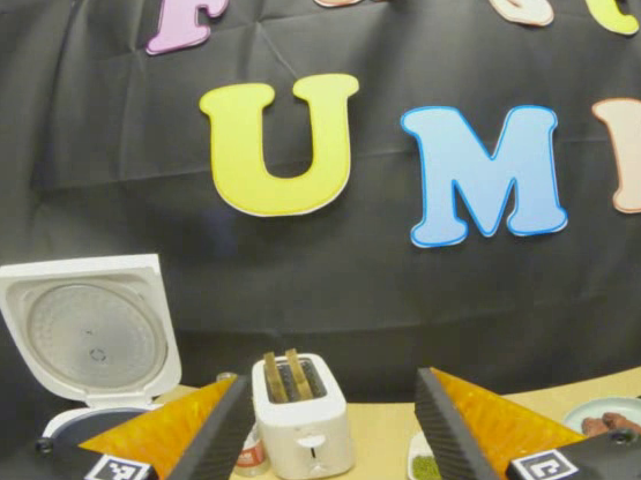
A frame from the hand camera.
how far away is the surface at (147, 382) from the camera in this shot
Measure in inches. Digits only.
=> 19.6
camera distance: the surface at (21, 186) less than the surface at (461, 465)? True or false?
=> False.
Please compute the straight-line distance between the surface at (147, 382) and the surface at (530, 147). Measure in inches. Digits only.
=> 35.2
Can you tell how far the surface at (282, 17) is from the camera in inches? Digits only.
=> 29.6
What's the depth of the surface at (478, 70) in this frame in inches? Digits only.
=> 27.4
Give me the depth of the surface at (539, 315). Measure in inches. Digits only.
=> 27.9
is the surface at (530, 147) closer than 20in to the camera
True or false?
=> False.
